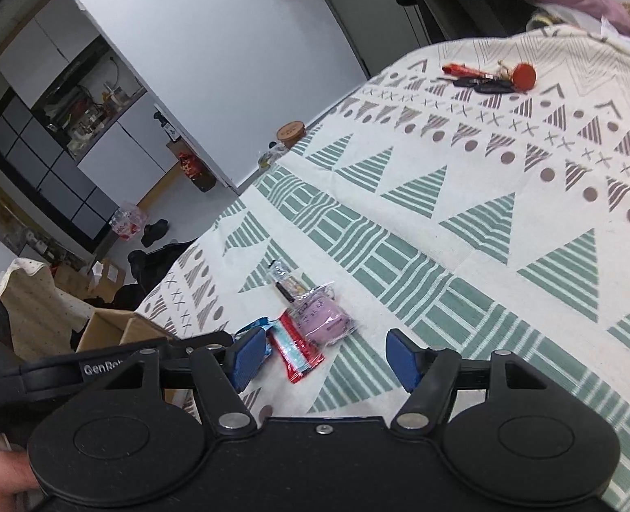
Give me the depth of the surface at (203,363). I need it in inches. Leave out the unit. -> 3.2
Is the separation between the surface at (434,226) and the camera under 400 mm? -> Yes.
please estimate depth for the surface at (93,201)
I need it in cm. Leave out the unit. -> 238.5
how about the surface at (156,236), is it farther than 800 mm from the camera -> Yes.
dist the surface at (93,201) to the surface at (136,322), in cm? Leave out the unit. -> 298.9
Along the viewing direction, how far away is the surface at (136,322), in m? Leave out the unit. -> 0.256
